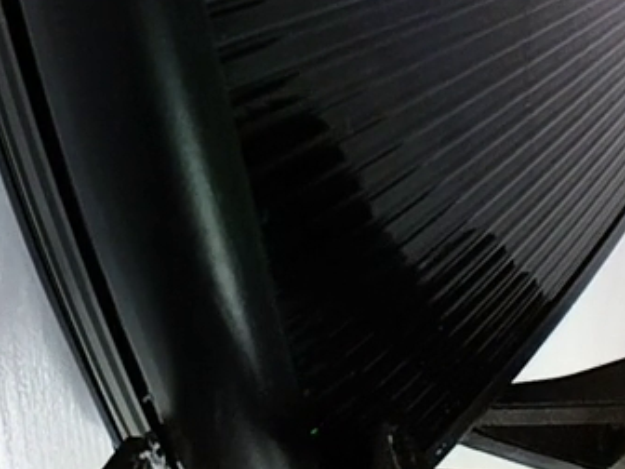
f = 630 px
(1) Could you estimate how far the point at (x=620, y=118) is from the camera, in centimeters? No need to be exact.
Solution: Estimated at 17 cm.
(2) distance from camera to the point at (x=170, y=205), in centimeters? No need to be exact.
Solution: Somewhere near 7 cm.
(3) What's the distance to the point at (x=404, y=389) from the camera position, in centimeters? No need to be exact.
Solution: Roughly 11 cm.
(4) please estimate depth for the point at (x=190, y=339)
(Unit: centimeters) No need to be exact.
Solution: About 8 cm.
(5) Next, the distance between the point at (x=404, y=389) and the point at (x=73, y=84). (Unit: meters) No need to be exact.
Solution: Around 0.08 m.
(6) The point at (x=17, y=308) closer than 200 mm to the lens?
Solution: Yes.
